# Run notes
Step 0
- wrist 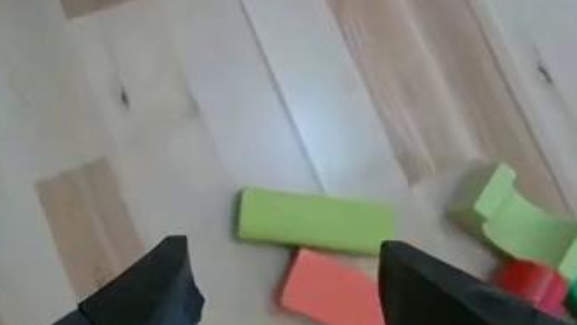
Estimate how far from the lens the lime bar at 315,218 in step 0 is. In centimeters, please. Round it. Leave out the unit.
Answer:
27
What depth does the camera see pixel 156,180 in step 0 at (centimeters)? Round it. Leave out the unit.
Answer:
27
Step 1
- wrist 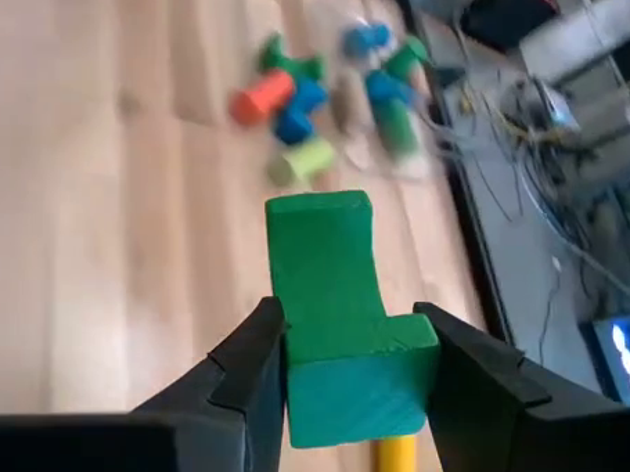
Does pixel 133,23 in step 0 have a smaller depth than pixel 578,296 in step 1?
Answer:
Yes.
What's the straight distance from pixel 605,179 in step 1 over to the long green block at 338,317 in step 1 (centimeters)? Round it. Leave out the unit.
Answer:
338
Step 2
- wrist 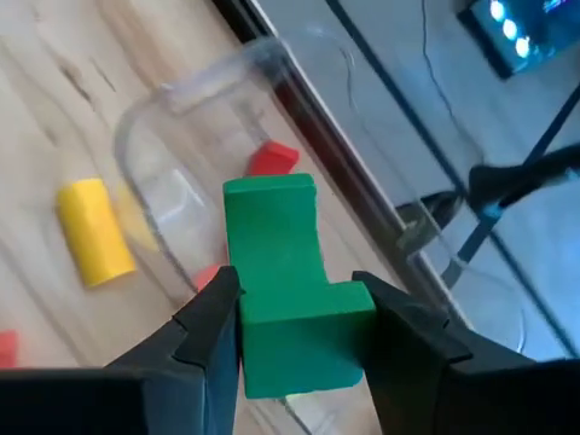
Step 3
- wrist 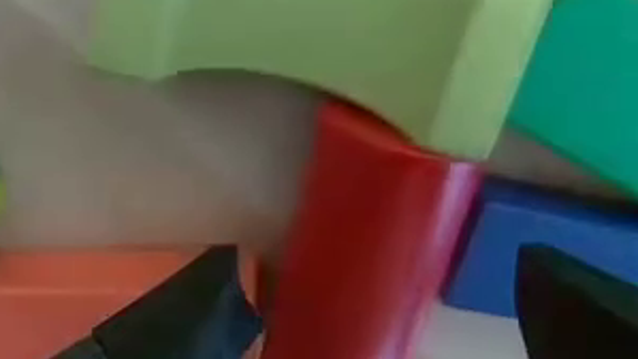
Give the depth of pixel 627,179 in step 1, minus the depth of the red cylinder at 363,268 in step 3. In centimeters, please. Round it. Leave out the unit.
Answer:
266
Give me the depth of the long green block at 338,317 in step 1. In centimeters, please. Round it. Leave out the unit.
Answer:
10
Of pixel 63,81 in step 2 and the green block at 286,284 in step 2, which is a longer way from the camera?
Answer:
pixel 63,81 in step 2
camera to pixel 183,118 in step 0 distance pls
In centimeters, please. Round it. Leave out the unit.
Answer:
28
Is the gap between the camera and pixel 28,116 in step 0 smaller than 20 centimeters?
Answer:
No.
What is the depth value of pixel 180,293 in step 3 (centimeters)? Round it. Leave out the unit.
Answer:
9
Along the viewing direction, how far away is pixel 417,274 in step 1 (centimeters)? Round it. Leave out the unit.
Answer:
48
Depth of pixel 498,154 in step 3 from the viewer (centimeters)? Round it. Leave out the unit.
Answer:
14
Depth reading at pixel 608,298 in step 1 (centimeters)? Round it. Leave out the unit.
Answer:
258
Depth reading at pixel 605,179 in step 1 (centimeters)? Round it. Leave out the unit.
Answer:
289
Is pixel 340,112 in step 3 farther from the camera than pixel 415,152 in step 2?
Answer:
No.
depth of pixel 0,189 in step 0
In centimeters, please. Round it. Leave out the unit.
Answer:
26
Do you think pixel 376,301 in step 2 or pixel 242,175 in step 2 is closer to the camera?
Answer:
pixel 376,301 in step 2
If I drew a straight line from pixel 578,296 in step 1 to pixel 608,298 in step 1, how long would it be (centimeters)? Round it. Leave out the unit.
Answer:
24
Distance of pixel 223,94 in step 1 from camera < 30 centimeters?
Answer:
No.
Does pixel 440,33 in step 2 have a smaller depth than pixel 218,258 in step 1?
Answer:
No.
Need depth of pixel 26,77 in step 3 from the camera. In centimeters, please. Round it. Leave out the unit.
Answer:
12
